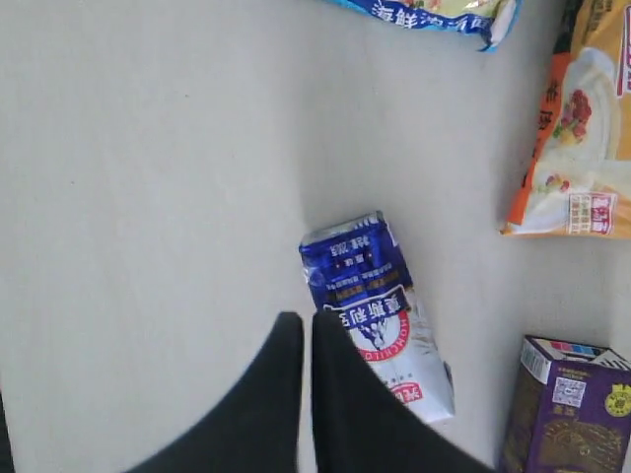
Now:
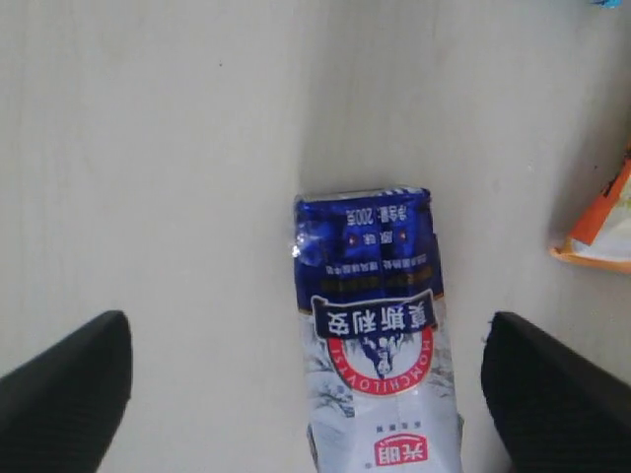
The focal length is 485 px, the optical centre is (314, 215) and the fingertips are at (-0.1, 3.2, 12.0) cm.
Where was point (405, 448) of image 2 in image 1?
[406, 392]
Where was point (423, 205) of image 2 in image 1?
[381, 230]
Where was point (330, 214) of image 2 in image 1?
[320, 251]
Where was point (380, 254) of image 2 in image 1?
[358, 270]
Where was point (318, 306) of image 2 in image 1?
[329, 311]
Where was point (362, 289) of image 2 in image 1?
[352, 295]
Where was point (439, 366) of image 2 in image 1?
[416, 334]
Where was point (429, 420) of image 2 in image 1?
[417, 371]
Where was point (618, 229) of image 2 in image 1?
[537, 209]
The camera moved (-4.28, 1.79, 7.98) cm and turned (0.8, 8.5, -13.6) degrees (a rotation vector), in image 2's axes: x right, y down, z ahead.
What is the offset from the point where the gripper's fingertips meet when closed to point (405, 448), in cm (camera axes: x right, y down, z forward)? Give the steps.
Same point in image 1: (406, 392)
Lens distortion: small
With the camera's turn undone = (406, 392) rotated by (-0.8, -8.5, 13.6) degrees = (289, 406)
Parallax in x = 289 - 405 = -116 px
Pixels from centre = 289 - 314 = -25 px
Depth = (focal length · move right - pixels from centre · move ahead) / parallax = (485 · (-4.28) - (-25) · 7.98) / (-116) = (-2075.8 - (-199.5)) / (-116) = -1876.3 / (-116) = 16.2 cm
Right of the camera = (x - centre x) · depth / focal length = (405 - 314) · 16.2 / 485 = 3.0 cm
Down from the camera = (y - centre y) · depth / focal length = (448 - 215) · 16.2 / 485 = 7.8 cm
Offset = (right, down, depth) - fingertips = (3.0, 7.8, 16.2) - (-0.1, 3.2, 12.0) = (3.1, 4.6, 4.2) cm
Between the fingers? no
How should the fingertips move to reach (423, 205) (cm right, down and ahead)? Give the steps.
Same point in image 1: (381, 230)
Lens distortion: small
With the camera's turn undone = (381, 230) rotated by (-0.8, -8.5, 13.6) degrees = (303, 243)
Parallax in x = 303 - 423 = -120 px
Pixels from centre = 303 - 314 = -11 px
Depth = (focal length · move right - pixels from centre · move ahead) / parallax = (485 · (-4.28) - (-11) · 7.98) / (-120) = (-2075.8 - (-87.78)) / (-120) = -1988.02 / (-120) = 16.6 cm
Right of the camera = (x - centre x) · depth / focal length = (423 - 314) · 16.6 / 485 = 3.7 cm
Down from the camera = (y - centre y) · depth / focal length = (205 - 215) · 16.6 / 485 = -0.3 cm
Offset = (right, down, depth) - fingertips = (3.7, -0.3, 16.6) - (-0.1, 3.2, 12.0) = (3.8, -3.5, 4.6) cm
Between the fingers? no
